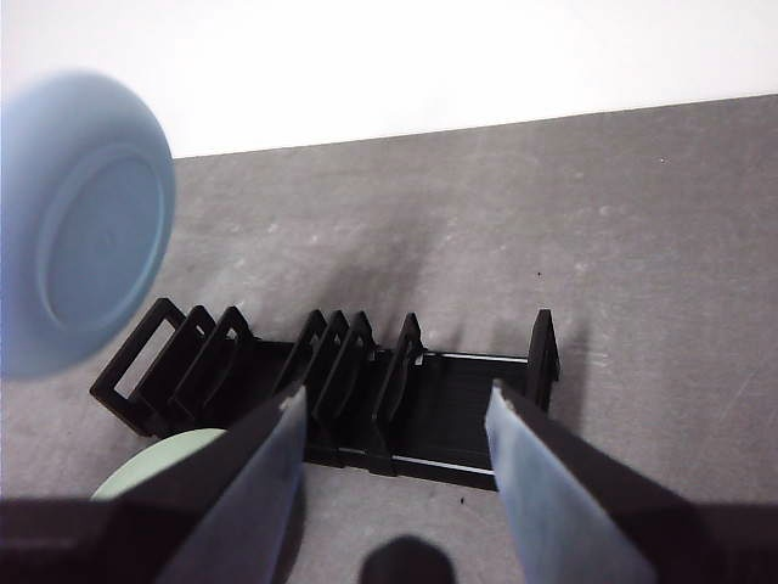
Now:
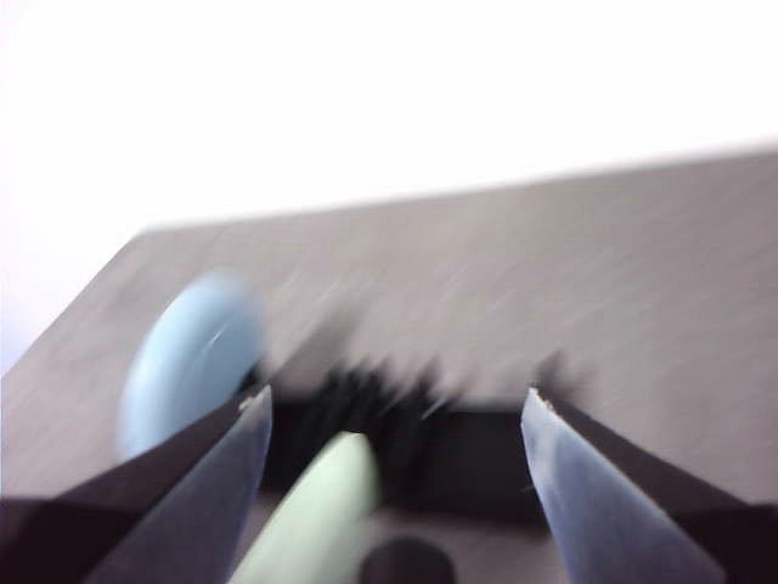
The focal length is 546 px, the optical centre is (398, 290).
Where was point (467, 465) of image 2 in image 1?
[450, 424]
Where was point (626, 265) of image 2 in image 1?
[636, 213]
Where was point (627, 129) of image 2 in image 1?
[646, 63]
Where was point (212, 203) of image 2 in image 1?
[198, 145]
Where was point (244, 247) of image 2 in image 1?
[230, 191]
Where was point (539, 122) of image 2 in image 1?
[548, 54]
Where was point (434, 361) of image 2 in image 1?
[422, 314]
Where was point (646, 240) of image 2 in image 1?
[659, 185]
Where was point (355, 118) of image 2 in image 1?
[347, 49]
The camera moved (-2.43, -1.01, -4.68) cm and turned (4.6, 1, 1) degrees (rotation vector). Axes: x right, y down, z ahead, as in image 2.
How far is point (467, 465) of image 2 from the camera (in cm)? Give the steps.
In image 1: (450, 424)
Lens distortion: small
Corrected for the turn = (450, 424) rotated by (-4.6, -1, -1) degrees = (444, 470)
Shift in x = 444 - 467 = -23 px
Pixels from centre = 444 - 398 = 46 px
Depth = (focal length × move right - pixels from centre × move ahead) / shift = (546 × (-2.43) - 46 × (-4.68)) / (-23) = (-1326.78 - (-215.28)) / (-23) = -1111.5 / (-23) = 48.3 cm
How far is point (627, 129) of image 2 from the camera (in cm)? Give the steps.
In image 1: (646, 63)
Lens distortion: small
Corrected for the turn = (646, 63) rotated by (-4.6, -1, -1) degrees = (624, 110)
Shift in y = 110 - 129 = -19 px
Pixels from centre = 110 - 290 = -180 px
Depth = (focal length × move down - pixels from centre × move ahead) / shift = (546 × (-1.01) - (-180) × (-4.68)) / (-19) = (-551.46 - 842.4) / (-19) = -1393.86 / (-19) = 73.4 cm
